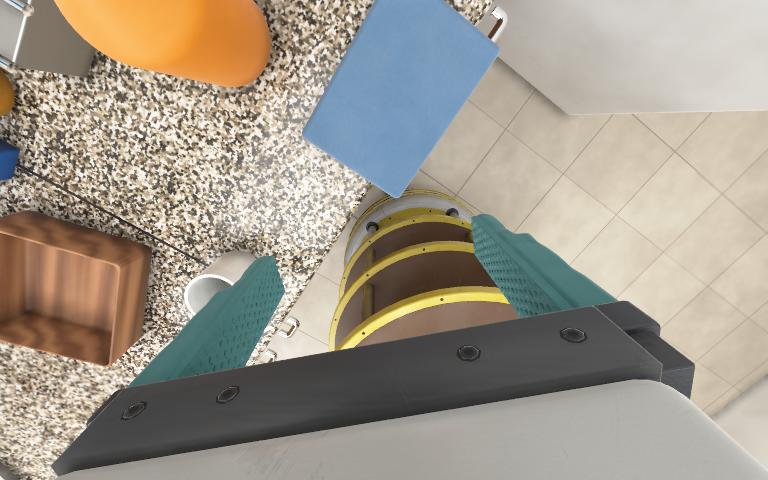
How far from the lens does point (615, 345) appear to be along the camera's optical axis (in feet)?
0.198

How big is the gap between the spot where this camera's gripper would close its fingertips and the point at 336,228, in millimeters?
317

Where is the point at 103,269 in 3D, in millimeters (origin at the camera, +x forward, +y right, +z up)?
(506, -432, -45)

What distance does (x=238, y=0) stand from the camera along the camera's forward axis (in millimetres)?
313

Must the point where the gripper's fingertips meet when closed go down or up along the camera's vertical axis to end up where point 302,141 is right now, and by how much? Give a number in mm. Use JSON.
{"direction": "up", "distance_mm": 144}

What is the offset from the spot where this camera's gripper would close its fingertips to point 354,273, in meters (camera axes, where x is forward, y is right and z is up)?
(0.841, -0.087, -0.096)

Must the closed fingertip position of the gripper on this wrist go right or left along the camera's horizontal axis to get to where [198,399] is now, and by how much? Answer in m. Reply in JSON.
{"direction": "left", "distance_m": 0.034}

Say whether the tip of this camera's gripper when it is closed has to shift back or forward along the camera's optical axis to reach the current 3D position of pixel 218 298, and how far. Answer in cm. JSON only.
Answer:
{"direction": "back", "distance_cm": 4.4}

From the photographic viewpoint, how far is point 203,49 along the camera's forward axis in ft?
0.905

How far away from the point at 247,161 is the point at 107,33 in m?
0.231

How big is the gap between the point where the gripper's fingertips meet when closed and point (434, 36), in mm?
338

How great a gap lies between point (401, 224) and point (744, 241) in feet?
5.489

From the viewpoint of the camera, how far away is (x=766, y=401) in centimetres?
171.4

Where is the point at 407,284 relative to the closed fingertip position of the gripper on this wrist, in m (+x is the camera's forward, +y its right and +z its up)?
(0.600, 0.061, -0.098)

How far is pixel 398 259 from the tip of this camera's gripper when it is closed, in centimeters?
58.1

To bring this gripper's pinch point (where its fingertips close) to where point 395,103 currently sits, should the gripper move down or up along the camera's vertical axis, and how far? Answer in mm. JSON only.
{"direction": "up", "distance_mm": 184}

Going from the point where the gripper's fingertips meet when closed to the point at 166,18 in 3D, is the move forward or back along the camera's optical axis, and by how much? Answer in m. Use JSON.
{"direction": "forward", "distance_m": 0.049}

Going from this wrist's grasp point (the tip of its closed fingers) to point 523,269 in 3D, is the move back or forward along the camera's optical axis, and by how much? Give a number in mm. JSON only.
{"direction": "back", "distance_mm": 71}

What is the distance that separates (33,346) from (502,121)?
1.420 metres

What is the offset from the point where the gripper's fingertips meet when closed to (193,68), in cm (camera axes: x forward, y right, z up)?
(10.8, -16.5, 16.2)
